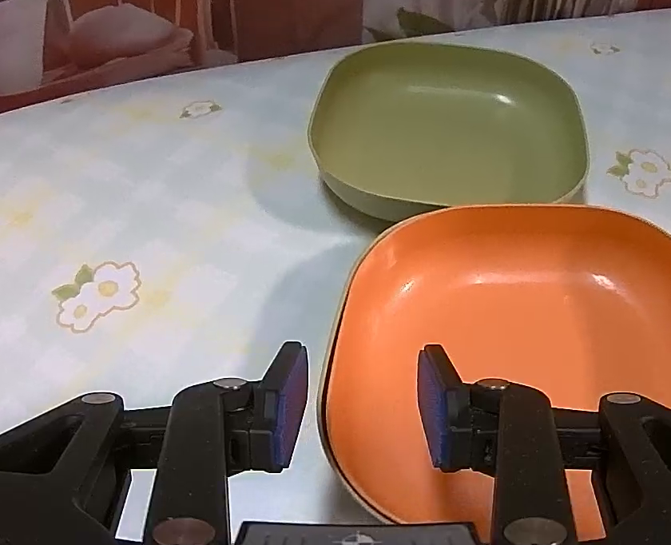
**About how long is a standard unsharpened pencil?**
A standard unsharpened pencil is about 19 centimetres long.

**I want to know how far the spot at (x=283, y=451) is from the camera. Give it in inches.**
Approx. 4.0 inches.

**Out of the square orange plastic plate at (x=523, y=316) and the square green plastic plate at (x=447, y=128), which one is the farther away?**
The square green plastic plate.

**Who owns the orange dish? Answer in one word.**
Unknown

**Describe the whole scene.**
Two empty dishes with rounded corners, one orange and one green, sit on a pale tablecloth printed with white flowers. The black jaws of a gripper reach in from the bottom edge, with one jaw over the orange dish.

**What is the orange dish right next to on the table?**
The green dish

